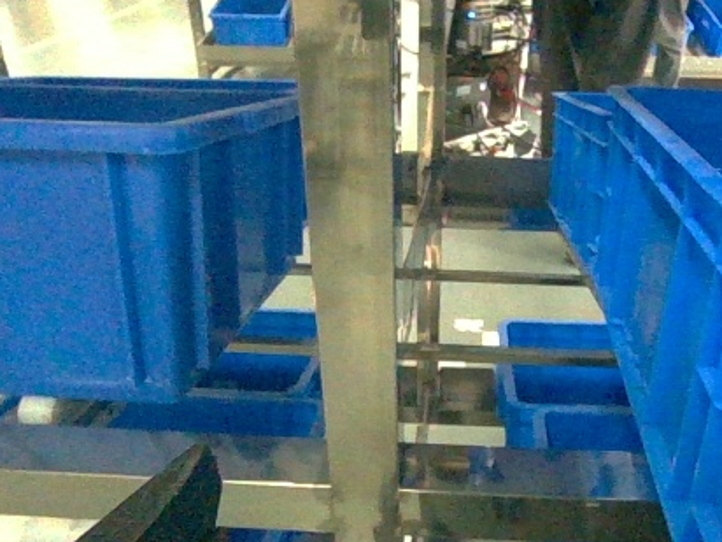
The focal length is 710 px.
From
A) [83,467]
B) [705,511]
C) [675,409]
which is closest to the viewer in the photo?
[705,511]

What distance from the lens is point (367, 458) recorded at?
14.97 inches

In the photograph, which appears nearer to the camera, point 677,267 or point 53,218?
point 677,267

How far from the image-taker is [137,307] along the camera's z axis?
0.458 m

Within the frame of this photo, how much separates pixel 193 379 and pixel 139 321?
0.053 m

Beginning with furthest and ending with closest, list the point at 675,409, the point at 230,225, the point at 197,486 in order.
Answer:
the point at 230,225 → the point at 675,409 → the point at 197,486

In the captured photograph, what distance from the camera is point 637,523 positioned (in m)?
0.376

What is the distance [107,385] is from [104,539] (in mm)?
412

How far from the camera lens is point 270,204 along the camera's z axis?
0.632 meters

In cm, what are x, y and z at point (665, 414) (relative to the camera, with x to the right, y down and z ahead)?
(16.3, 7.8, 36.1)

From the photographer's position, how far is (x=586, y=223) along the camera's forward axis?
629 millimetres

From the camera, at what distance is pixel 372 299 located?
339 mm

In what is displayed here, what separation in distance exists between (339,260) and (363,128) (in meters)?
0.062

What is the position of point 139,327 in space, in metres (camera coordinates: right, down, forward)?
(-0.136, 0.036, 0.462)

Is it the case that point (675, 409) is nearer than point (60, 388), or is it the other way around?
point (675, 409)

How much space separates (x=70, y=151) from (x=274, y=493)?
22.5 cm

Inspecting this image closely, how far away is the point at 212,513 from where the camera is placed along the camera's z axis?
10.3 centimetres

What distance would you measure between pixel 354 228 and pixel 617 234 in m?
0.271

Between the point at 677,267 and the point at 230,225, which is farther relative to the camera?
the point at 230,225

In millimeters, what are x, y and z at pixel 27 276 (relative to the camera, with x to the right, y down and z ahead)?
(-199, 4, 454)

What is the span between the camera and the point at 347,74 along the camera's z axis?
0.978 feet

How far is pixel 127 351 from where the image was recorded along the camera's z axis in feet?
1.522

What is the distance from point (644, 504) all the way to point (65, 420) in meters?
0.373
